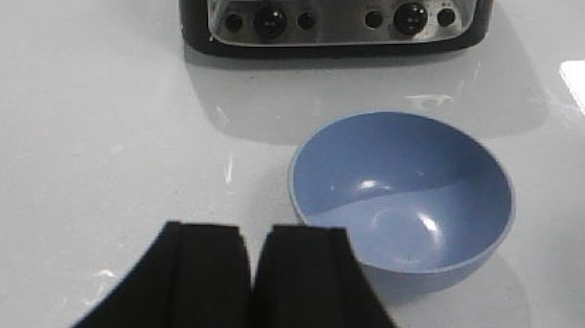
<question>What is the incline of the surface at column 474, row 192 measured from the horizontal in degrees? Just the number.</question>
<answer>66</answer>
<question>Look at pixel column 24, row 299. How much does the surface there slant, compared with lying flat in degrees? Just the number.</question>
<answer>0</answer>
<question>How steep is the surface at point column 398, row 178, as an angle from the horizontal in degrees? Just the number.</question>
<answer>52</answer>
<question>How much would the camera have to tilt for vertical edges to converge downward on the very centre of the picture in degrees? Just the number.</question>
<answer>45</answer>
